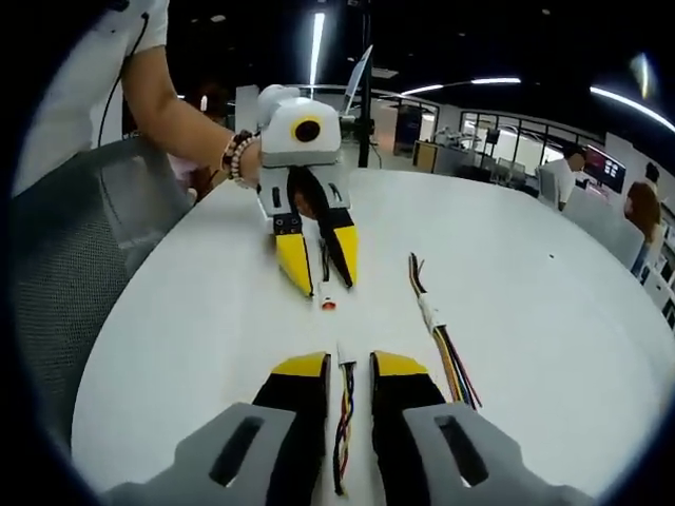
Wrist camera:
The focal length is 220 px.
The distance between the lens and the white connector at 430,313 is 0.152 meters.
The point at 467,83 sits 3.361 meters from the camera.
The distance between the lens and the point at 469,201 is 0.439 meters.
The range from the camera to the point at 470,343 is 0.134 meters.
